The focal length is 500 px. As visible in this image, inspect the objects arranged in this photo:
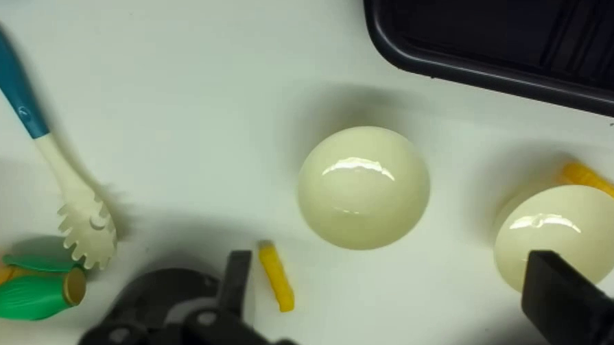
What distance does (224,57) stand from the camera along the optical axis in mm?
314

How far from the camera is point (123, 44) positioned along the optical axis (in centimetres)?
31.0

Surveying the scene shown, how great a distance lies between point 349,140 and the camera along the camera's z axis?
0.32 metres

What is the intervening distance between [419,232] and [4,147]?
29.1 centimetres

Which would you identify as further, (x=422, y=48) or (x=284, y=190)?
(x=284, y=190)

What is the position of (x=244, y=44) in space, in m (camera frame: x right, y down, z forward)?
(-0.038, -0.078, 0.311)

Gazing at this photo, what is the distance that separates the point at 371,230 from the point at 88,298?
0.733 feet

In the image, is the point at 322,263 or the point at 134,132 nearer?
the point at 134,132

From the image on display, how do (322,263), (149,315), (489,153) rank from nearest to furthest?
(149,315)
(489,153)
(322,263)

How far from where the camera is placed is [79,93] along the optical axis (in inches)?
12.60

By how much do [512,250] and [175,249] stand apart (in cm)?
23.8

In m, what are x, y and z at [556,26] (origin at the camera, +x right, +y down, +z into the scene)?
(0.149, -0.087, 0.311)

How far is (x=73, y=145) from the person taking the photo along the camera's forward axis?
1.092 feet

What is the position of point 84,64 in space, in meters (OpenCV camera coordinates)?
(-0.139, -0.067, 0.314)

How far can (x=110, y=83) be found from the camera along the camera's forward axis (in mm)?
318

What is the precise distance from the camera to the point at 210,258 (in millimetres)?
366

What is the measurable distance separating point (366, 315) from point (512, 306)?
0.11m

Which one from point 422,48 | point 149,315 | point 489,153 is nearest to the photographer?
point 422,48

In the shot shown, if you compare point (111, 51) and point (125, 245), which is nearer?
point (111, 51)

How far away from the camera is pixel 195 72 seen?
31.7cm

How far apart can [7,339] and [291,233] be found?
0.25m

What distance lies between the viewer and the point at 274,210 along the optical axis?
353 millimetres

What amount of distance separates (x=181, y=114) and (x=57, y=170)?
0.09 meters
